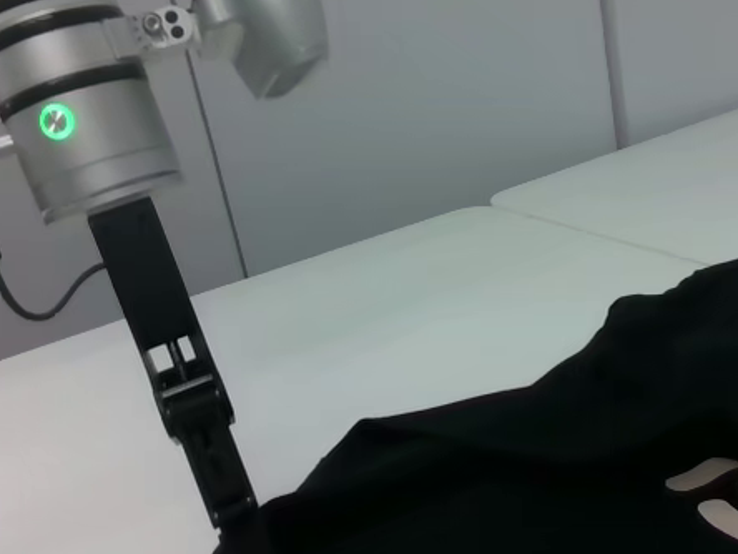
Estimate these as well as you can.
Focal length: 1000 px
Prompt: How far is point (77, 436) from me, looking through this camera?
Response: The estimated depth of point (77, 436) from the camera is 24.2 inches.

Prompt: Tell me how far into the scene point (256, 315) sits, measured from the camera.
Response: The depth of point (256, 315) is 29.4 inches.

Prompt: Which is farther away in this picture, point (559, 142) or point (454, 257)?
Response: Of point (559, 142) and point (454, 257), the one farther from the camera is point (559, 142).

